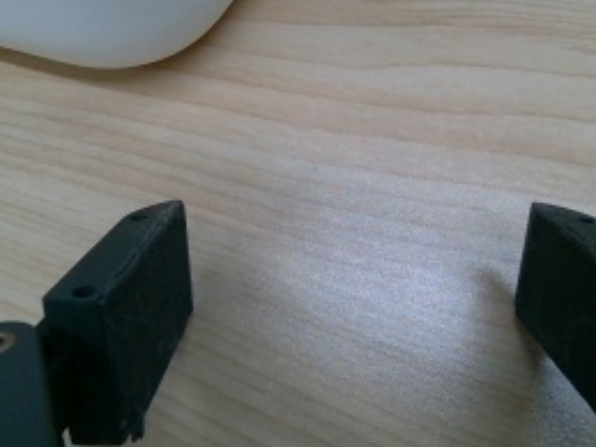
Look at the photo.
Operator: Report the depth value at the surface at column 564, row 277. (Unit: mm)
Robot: 77
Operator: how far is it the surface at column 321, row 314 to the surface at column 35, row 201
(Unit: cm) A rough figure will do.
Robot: 7
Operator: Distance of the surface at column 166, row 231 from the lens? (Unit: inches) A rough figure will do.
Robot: 3
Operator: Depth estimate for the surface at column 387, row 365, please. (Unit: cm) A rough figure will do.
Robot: 10
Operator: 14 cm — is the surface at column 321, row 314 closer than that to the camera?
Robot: Yep.
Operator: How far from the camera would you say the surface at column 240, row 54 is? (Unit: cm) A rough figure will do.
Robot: 14
